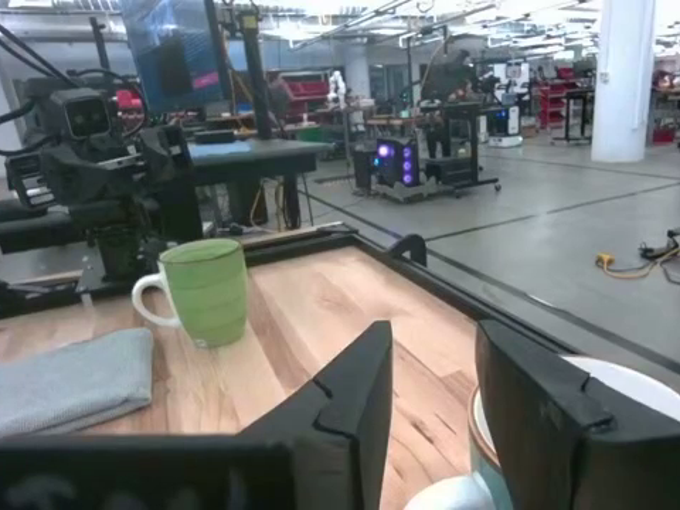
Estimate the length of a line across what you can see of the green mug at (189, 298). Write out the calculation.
Physical span ≈ 10.2 cm
Endpoints: (189, 242), (189, 335)
Apparent span = 335 - 242 = 93 px
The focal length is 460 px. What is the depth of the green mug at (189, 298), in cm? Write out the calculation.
Distance from the camera = focal length × physical span / apparent span = 460 × 10.2 / 93 = 50.5 cm
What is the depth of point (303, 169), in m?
1.19
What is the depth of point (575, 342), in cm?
214.4
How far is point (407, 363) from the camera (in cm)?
45.5
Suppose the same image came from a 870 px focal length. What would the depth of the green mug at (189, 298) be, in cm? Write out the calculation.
Distance from the camera = focal length × physical span / apparent span = 870 × 10.2 / 93 = 95.4 cm
